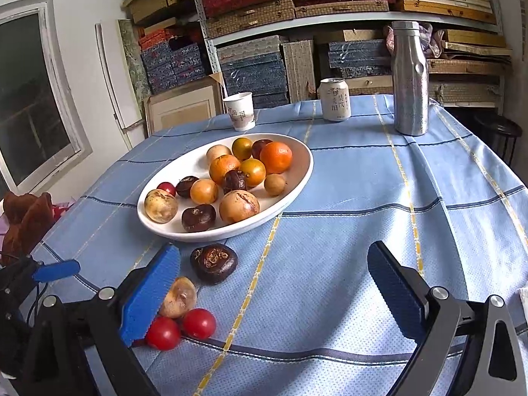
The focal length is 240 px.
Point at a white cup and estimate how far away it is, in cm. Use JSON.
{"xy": [240, 108], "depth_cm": 53.2}
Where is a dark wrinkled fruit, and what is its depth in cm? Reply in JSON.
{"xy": [214, 261], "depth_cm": 20.6}
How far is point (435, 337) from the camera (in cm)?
4.3
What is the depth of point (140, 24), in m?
1.303
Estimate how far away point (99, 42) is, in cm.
104.2
